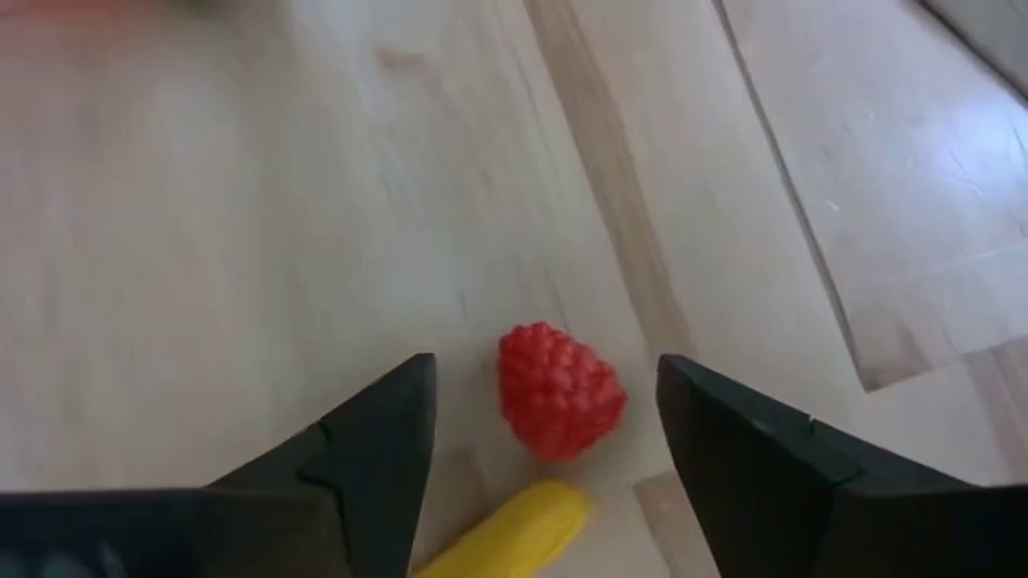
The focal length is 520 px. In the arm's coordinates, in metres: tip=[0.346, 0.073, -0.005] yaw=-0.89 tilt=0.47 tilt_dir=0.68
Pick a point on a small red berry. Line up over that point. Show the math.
Small red berry: at (559, 390)
Going straight down, the gripper lands at: (562, 376)
Gap right in the picture: about -0.002 m
Gap up in the picture: about -0.002 m
Picture right, in the arm's axes = (cos(yaw), sin(yaw)) = (cos(-0.89), sin(-0.89)) = (0.629, -0.777)
Picture up, in the arm's axes = (-sin(yaw), cos(yaw)) = (0.777, 0.629)
Move = gap right * picture right + gap up * picture up = -0.002 * (0.629, -0.777) + (-0.002) * (0.777, 0.629) = (-0.003, 0.000) m
Target = tip + move = (0.346, 0.073) + (-0.003, 0.000) = (0.343, 0.073) m
Length of the move = sqrt((-0.003)^2 + 0.000^2) = 0.003 m
Already lined up (within 0.02 m)? 0.003 < 0.02, so yes
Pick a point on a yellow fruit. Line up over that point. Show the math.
Yellow fruit: at (501, 530)
Going straight down, the gripper lands at: (562, 376)
Gap right in the picture: about -0.013 m
Gap up in the picture: about -0.029 m
Picture right, in the arm's axes = (cos(yaw), sin(yaw)) = (cos(-0.89), sin(-0.89)) = (0.629, -0.777)
Picture up, in the arm's axes = (-sin(yaw), cos(yaw)) = (0.777, 0.629)
Move = gap right * picture right + gap up * picture up = -0.013 * (0.629, -0.777) + (-0.029) * (0.777, 0.629) = (-0.031, -0.008) m
Target = tip + move = (0.346, 0.073) + (-0.031, -0.008) = (0.315, 0.065) m
Length of the move = sqrt((-0.031)^2 + (-0.008)^2) = 0.032 m
Already lined up (within 0.02 m)? 0.032 >= 0.02, so no
